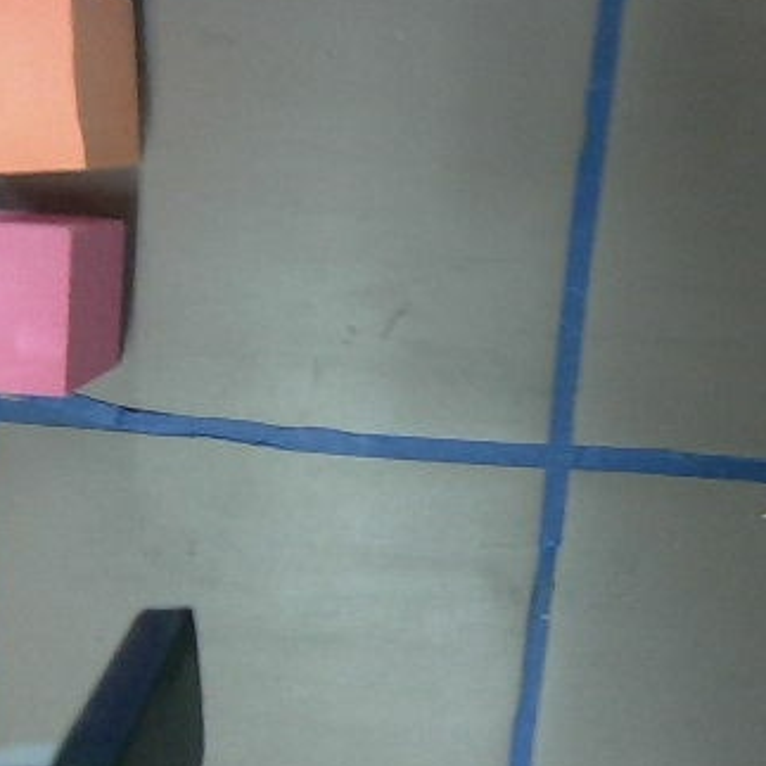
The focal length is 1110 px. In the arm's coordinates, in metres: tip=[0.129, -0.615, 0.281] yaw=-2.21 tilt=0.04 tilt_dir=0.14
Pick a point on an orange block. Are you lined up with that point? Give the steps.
Orange block: at (22, 65)
Where the gripper would land: (515, 330)
Offset right in the picture ~ -0.161 m
Offset up in the picture ~ 0.099 m
Picture right, in the arm's axes = (cos(yaw), sin(yaw)) = (cos(-2.21), sin(-2.21)) = (-0.597, -0.803)
Picture up, in the arm's axes = (-sin(yaw), cos(yaw)) = (0.803, -0.597)
Move = offset right * picture right + offset up * picture up = -0.161 * (-0.597, -0.803) + 0.099 * (0.803, -0.597) = (0.176, 0.070) m
Goal = tip + move = (0.129, -0.615) + (0.176, 0.070) = (0.305, -0.545) m
Distance to move = sqrt(0.176**2 + 0.070**2) = 0.189 m
Lined up (within 0.02 m)? 0.189 >= 0.02, so no
